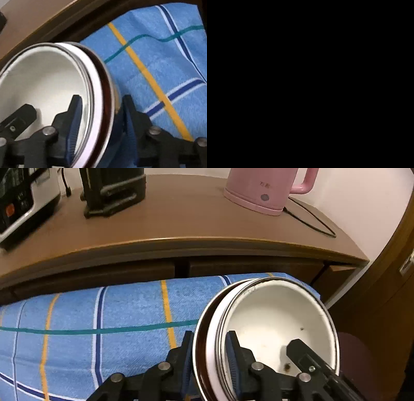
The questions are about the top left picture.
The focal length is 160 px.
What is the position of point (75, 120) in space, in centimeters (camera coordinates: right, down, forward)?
(-1.7, 2.3, 9.7)

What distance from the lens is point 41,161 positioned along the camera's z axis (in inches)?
2.40

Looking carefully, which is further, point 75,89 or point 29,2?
point 29,2

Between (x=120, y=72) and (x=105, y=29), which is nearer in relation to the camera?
(x=120, y=72)

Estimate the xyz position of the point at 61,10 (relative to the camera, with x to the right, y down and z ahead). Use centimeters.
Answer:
(-5.7, -9.9, 20.1)

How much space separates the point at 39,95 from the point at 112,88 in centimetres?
9.0

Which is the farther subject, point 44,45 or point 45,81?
point 45,81

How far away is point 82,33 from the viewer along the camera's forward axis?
238 mm

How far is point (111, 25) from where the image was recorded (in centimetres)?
20.8

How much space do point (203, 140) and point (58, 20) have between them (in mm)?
213

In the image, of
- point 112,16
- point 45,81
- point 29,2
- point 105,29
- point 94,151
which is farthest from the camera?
point 29,2

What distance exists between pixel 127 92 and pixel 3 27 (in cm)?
31.7

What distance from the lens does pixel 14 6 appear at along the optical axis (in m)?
0.36

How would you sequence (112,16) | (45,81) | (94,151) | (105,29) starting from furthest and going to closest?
(112,16), (105,29), (45,81), (94,151)

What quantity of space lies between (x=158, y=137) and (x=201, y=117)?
61 mm

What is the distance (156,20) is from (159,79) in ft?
0.31

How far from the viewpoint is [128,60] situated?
0.549 feet

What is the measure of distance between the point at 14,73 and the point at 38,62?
1.03 inches

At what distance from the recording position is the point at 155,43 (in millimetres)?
166

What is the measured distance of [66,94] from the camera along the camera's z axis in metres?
0.14

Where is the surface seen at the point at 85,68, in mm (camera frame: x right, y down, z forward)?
(-11, -9, 98)

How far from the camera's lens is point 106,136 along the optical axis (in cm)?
8.8

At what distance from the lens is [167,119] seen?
0.12m
